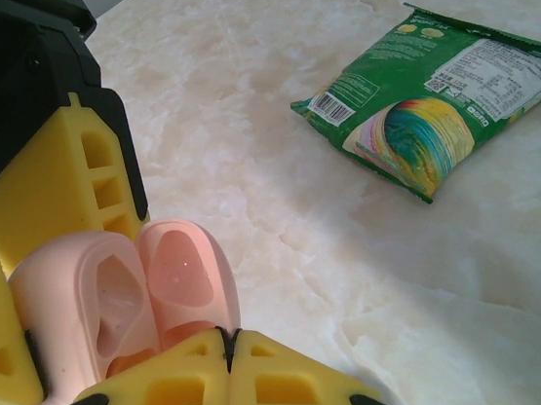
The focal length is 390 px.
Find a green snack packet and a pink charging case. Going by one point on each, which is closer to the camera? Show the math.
Green snack packet: pixel (444, 82), depth ≈ 26.4 cm
Pink charging case: pixel (191, 284), depth ≈ 9.0 cm
Depths: 9.0 < 26.4
Closer: pink charging case
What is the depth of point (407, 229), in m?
0.24
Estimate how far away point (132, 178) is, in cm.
11.0
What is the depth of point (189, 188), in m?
0.32
